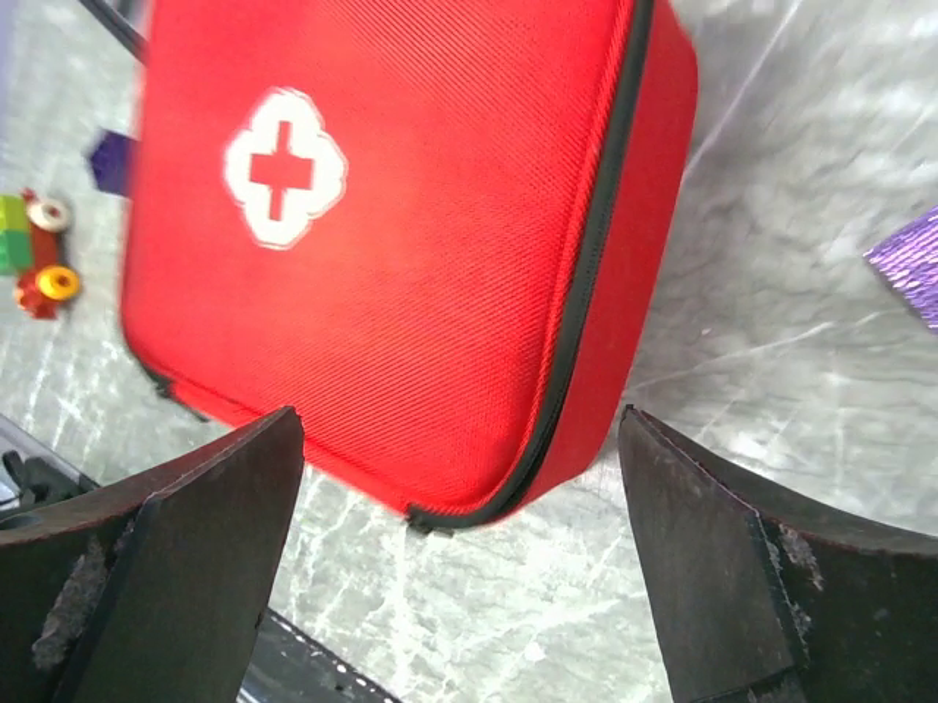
### left or right of the gripper, the purple block near <109, 161>? Tell me briefly.
Left, I think.

### What's the distance from my viewpoint to the purple block near <109, 161>, in mm? Roughly is fine. Tell me briefly.
Around 410 mm.

